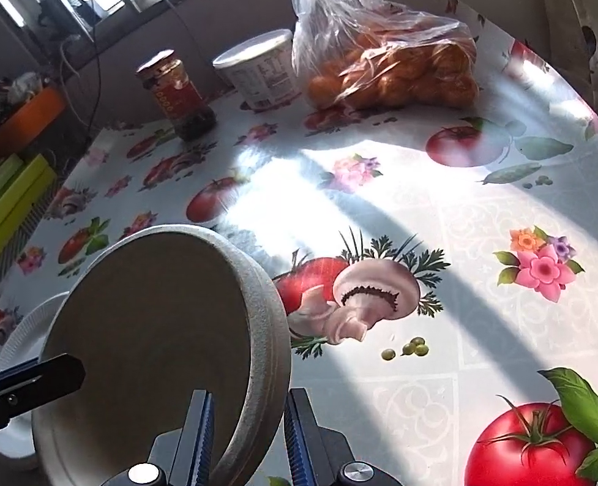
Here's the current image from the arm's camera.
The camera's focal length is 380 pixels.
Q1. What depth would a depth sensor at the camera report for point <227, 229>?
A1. about 0.335 m

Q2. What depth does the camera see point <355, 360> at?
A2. about 0.201 m

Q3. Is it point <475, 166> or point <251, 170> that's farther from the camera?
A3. point <251, 170>

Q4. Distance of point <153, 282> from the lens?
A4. about 0.172 m

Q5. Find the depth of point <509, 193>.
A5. about 0.243 m

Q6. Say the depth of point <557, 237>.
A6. about 0.203 m

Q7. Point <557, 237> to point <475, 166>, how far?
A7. about 0.093 m

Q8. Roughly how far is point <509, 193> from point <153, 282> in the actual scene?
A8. about 0.242 m

